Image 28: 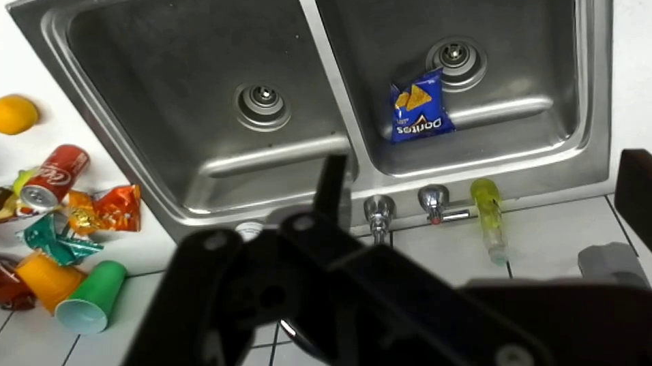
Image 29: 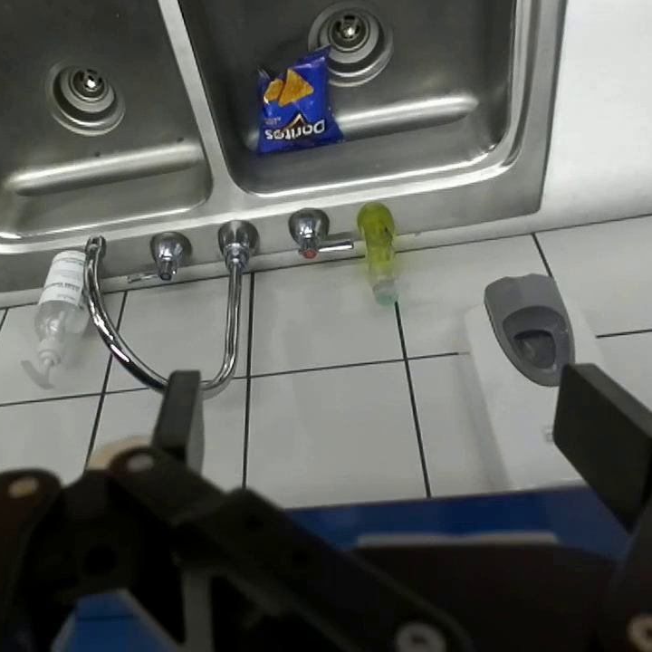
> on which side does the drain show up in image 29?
left
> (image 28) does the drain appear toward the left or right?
right
